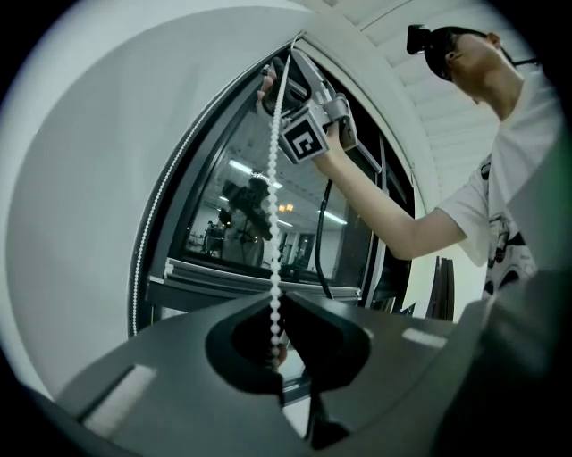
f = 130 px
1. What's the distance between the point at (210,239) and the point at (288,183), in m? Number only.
0.28
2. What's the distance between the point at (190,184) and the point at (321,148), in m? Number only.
0.26
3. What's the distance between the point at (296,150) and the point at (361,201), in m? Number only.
0.14
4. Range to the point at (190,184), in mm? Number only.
241
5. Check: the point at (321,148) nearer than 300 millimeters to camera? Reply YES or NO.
YES
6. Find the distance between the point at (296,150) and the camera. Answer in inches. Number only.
7
